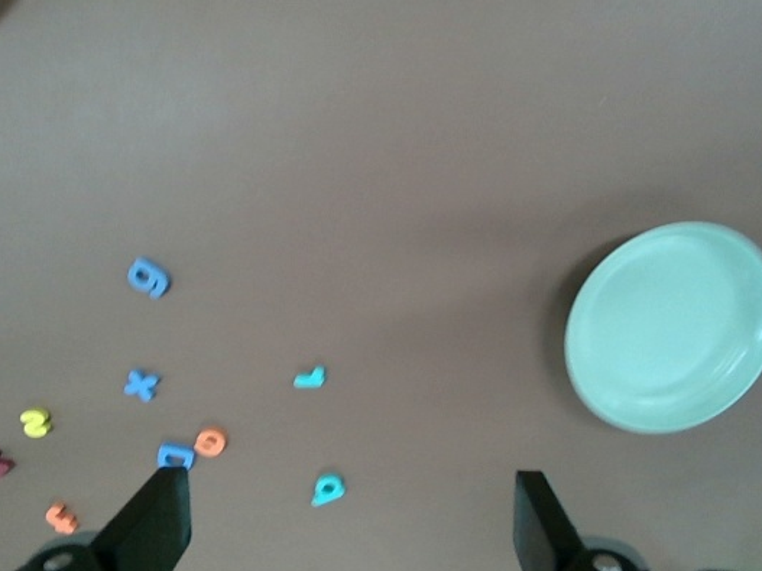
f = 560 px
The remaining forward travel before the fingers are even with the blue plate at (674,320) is 13.8 in.
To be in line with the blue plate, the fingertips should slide 10.8 in right.
